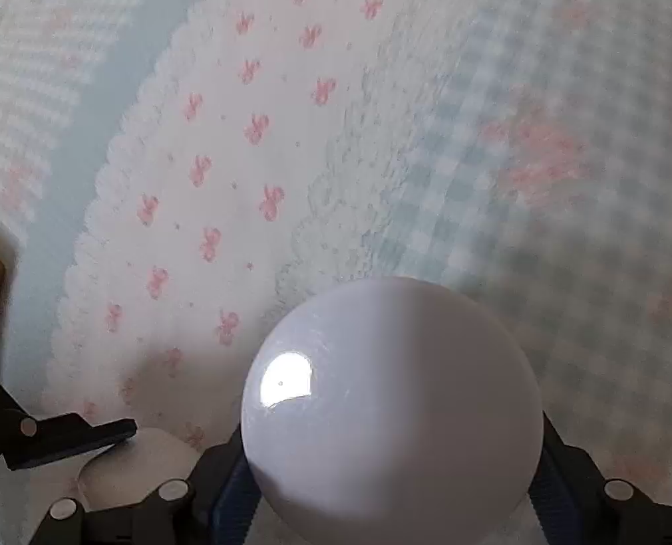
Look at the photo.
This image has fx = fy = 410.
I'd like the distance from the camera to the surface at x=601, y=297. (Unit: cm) 14.2 centimeters
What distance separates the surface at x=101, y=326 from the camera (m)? 0.201 meters
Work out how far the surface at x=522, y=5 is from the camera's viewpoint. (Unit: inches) 6.6 inches
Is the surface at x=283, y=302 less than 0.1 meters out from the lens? No
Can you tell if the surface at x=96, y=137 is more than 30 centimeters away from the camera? No
